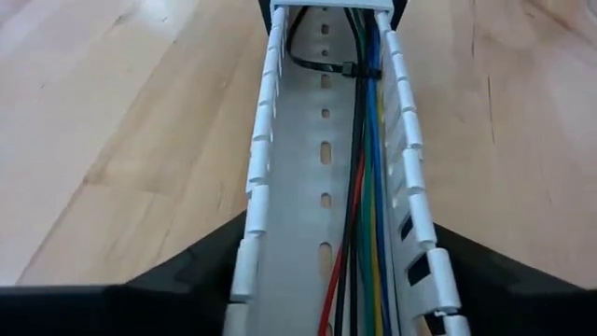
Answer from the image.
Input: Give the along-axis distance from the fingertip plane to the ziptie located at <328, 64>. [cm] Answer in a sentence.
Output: The approach depth from the fingertips to the ziptie located at <328, 64> is about 6.9 cm.
